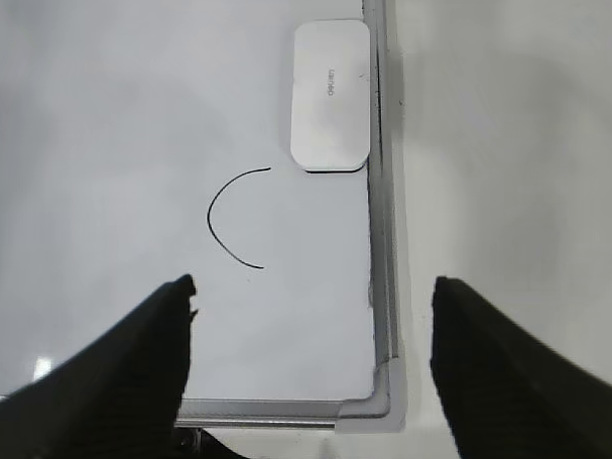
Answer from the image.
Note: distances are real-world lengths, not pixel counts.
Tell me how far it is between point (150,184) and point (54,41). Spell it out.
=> Seventeen centimetres
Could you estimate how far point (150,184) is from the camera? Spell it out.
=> Forty centimetres
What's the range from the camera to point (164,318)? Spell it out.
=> Ten centimetres
